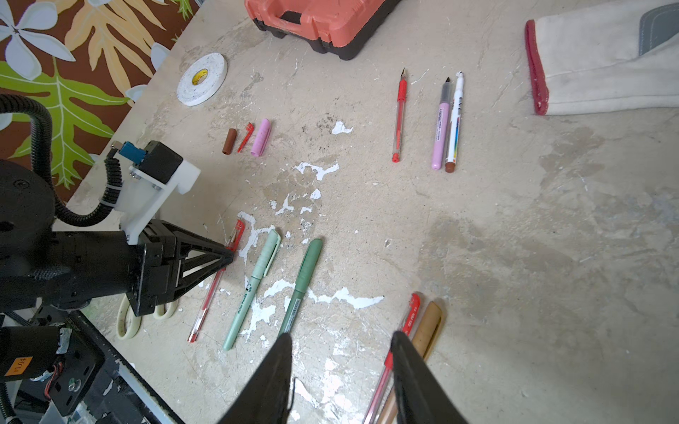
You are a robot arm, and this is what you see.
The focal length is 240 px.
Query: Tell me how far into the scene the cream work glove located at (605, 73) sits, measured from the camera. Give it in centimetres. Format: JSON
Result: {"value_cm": 23.3}
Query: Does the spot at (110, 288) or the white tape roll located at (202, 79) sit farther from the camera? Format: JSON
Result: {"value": "white tape roll located at (202, 79)"}
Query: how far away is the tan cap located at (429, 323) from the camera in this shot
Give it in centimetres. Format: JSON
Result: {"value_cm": 21.0}
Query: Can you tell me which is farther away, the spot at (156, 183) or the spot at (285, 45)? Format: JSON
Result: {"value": "spot at (285, 45)"}
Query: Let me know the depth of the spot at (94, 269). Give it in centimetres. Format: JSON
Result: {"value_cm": 20.4}
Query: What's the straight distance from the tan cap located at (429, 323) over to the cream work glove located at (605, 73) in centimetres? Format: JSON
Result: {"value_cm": 28.5}
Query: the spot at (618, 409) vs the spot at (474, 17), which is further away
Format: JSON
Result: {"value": "spot at (474, 17)"}
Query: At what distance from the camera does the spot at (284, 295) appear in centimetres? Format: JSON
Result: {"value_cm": 27.6}
